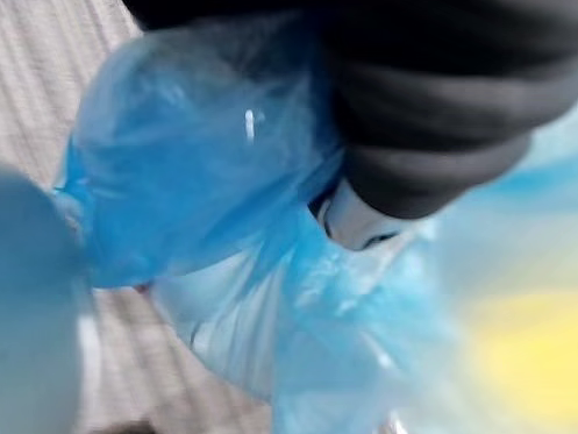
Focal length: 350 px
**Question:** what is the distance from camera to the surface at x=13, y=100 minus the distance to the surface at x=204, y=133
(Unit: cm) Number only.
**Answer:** 41.9

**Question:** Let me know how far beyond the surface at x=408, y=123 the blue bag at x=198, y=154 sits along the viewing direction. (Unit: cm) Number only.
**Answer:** 2.3

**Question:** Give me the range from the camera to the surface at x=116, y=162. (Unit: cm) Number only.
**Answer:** 7.7

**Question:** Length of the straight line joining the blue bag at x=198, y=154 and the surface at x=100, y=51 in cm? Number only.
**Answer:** 59.3

